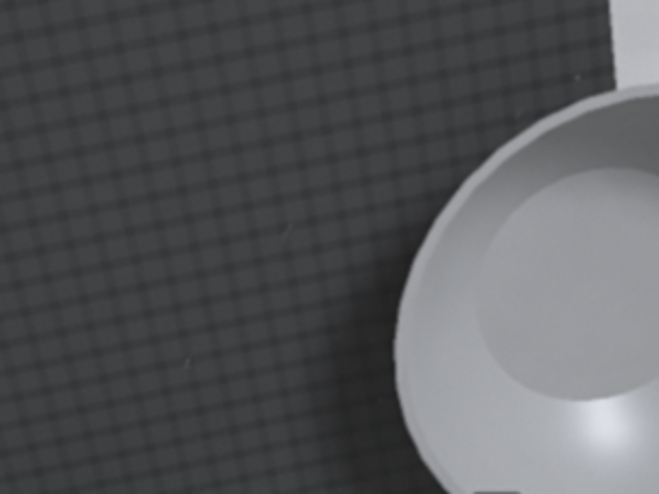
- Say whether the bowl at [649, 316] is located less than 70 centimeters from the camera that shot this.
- Yes.
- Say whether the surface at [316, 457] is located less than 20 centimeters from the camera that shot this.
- No.
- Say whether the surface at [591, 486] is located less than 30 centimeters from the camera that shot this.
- No.
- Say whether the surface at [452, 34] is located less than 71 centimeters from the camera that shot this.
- Yes.
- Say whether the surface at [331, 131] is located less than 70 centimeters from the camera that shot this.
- Yes.
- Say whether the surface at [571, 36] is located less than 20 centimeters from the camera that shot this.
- No.
